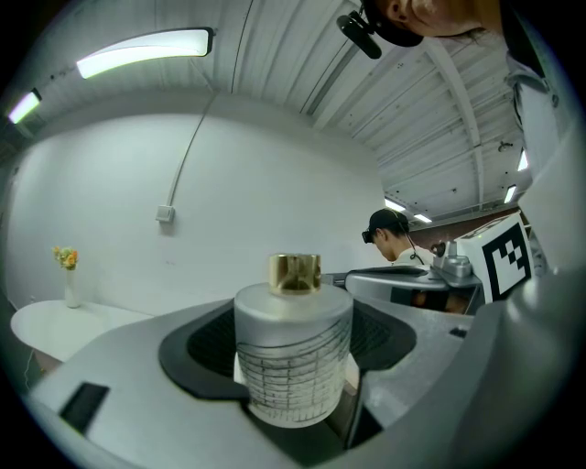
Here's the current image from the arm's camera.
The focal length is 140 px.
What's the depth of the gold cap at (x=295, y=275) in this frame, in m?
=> 0.069 m
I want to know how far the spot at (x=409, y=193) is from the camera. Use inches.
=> 104.2 in
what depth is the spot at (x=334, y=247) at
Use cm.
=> 105.4 cm
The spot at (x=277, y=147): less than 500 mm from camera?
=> Nope
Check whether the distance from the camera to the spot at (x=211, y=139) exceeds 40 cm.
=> Yep
